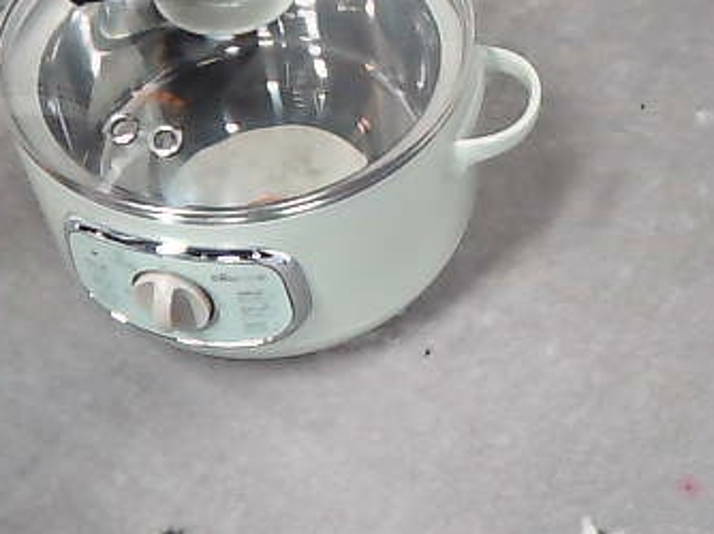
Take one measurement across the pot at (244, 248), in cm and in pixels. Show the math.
Actual span ≈ 23.2 cm
Edge pixels: (48, 220), (473, 24)
Apparent span = √((473 − 48)² + (220 − 24)²) = 468 px
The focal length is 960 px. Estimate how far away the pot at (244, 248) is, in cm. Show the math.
Depth = focal length × actual span ÷ apparent span = 960 × 23.2 ÷ 468 = 47.6 cm
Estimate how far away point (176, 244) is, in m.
0.439
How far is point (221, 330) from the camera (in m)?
0.478
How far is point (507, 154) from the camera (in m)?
0.617
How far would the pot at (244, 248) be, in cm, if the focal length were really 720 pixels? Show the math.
Depth = focal length × actual span ÷ apparent span = 720 × 23.2 ÷ 468 = 35.7 cm
